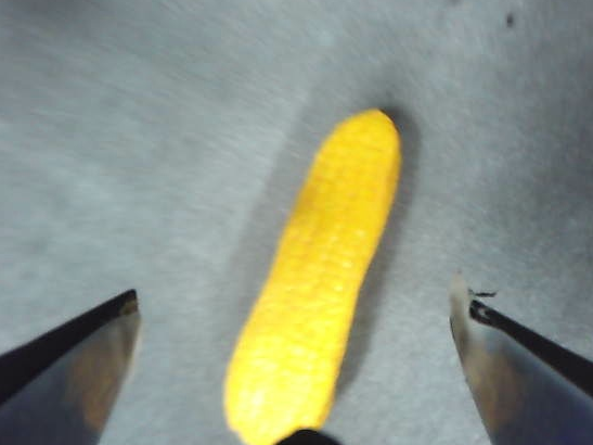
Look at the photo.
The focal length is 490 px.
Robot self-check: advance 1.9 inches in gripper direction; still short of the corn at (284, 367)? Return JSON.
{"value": false}

